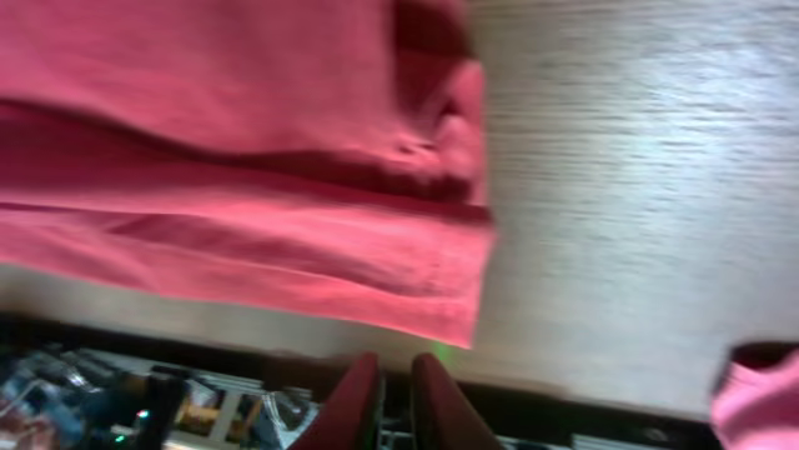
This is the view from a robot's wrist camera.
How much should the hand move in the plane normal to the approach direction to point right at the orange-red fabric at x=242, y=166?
Left 4.7 cm, then up 3.6 cm.
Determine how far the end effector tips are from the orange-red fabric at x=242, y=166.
7.5 cm.
